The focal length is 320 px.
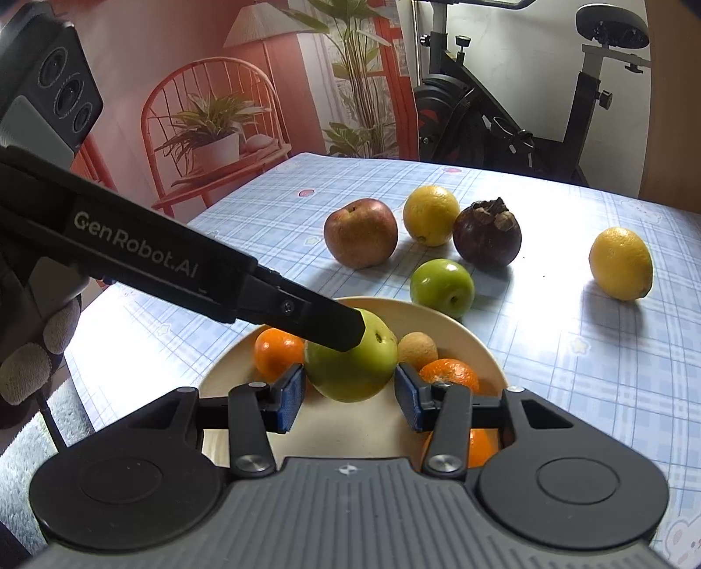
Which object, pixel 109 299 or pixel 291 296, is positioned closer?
pixel 291 296

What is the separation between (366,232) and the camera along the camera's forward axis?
26.6 centimetres

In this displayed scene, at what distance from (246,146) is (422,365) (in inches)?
34.34

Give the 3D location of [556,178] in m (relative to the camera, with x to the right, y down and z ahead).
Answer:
(0.645, -0.329, 0.800)

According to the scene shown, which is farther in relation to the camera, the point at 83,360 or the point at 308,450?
the point at 83,360

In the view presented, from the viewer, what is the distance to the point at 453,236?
265 millimetres

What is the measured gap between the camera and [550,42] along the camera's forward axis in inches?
29.00

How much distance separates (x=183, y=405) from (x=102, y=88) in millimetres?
925

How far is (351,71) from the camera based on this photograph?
87.8cm

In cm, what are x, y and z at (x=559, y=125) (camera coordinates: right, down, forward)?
(81.9, -61.2, 93.0)

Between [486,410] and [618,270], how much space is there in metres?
0.186

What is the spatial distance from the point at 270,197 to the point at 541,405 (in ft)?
1.560

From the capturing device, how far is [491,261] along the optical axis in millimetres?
242

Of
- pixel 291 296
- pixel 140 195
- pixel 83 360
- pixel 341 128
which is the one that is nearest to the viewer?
pixel 291 296

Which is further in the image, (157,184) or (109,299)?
(157,184)

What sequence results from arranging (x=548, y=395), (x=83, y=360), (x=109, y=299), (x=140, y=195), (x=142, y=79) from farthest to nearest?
(x=140, y=195), (x=142, y=79), (x=109, y=299), (x=83, y=360), (x=548, y=395)

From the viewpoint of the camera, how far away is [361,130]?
1.004 metres

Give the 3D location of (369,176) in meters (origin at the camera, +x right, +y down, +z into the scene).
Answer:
(0.041, -0.166, 0.470)

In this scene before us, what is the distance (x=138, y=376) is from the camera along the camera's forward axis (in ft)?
0.838

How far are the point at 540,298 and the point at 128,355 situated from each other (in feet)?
1.263

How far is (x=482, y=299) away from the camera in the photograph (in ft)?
0.795

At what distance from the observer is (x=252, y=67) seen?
0.742m

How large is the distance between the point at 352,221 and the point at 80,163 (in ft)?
2.739
